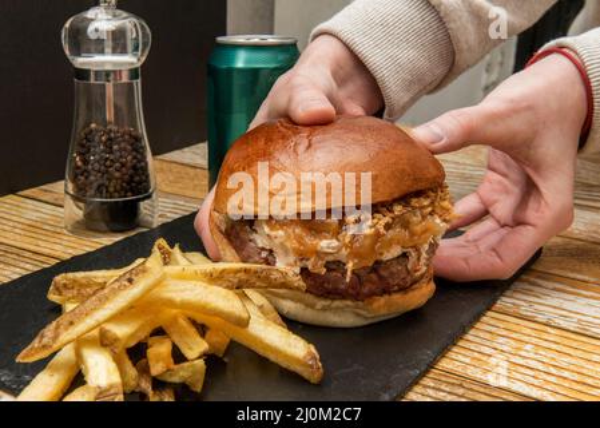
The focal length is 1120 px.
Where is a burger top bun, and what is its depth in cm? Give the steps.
Pixel: (328, 157)
Endpoints: (221, 167), (432, 157)
Span in pixels = sqrt((432 - 221)**2 + (167 - 157)**2) = 211 px
Real span ~ 11.8 cm
Depth = focal length * real span / span in pixels = 1120 * 11.8 / 211 = 62.6 cm
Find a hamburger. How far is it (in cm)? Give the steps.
Pixel: (344, 240)
Endpoints: (221, 173), (432, 253)
Span in pixels = sqrt((432 - 221)**2 + (253 - 173)**2) = 226 px
Real span ~ 12.5 cm
Depth = focal length * real span / span in pixels = 1120 * 12.5 / 226 = 61.9 cm
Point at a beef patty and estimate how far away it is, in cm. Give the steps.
Pixel: (334, 272)
Endpoints: (230, 242), (420, 280)
Span in pixels = sqrt((420 - 230)**2 + (280 - 242)**2) = 194 px
Real span ~ 10.7 cm
Depth = focal length * real span / span in pixels = 1120 * 10.7 / 194 = 61.8 cm
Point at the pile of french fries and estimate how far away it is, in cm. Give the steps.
Pixel: (159, 325)
Endpoints: (18, 357), (304, 285)
Span in pixels = sqrt((304 - 18)**2 + (357 - 285)**2) = 295 px
Real span ~ 14.4 cm
Depth = focal length * real span / span in pixels = 1120 * 14.4 / 295 = 54.7 cm
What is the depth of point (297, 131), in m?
0.640
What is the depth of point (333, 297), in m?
0.621
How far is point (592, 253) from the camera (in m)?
0.774
